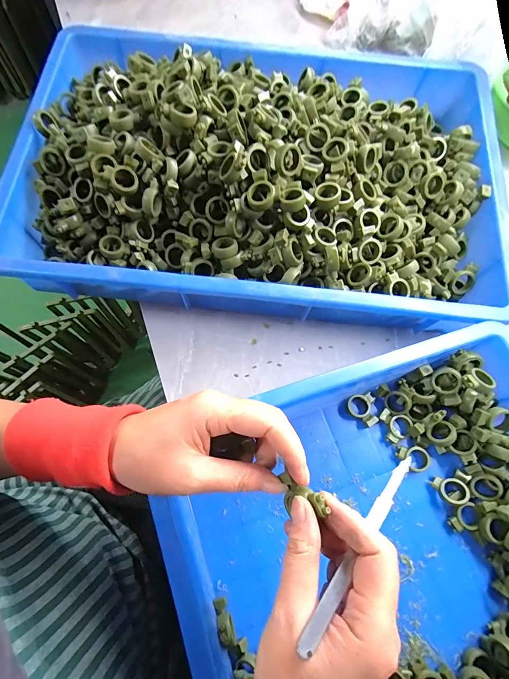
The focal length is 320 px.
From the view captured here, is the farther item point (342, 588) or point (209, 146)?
point (209, 146)

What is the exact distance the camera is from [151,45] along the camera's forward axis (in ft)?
1.528

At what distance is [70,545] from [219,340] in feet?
0.848

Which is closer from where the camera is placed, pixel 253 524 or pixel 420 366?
pixel 253 524

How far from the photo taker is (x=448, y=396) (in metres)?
0.335

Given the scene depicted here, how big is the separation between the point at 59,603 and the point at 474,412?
0.419 metres

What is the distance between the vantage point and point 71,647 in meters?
0.217

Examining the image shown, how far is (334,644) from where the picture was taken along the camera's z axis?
15.1 centimetres

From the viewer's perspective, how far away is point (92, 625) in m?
0.237

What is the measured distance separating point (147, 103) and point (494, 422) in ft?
1.601

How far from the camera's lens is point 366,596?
6.28 inches

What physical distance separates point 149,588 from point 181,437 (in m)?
0.242

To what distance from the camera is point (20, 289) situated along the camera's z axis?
4.238ft

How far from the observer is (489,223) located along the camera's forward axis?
40.0cm

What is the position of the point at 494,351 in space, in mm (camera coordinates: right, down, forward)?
(238, 16, 335)

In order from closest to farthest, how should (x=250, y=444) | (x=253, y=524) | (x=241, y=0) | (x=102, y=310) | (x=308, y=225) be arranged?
(x=250, y=444) → (x=253, y=524) → (x=308, y=225) → (x=241, y=0) → (x=102, y=310)

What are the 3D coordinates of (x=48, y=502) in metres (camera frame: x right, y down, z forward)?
(-0.231, 0.183, 0.331)

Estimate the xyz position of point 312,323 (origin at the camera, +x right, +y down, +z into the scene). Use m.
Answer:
(0.070, -0.015, 0.406)

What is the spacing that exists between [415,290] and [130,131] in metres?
0.353

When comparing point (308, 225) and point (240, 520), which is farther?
point (308, 225)

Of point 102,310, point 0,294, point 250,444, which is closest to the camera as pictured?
point 250,444

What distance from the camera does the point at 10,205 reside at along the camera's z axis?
14.00 inches

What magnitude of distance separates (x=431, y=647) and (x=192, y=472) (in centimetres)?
30.0
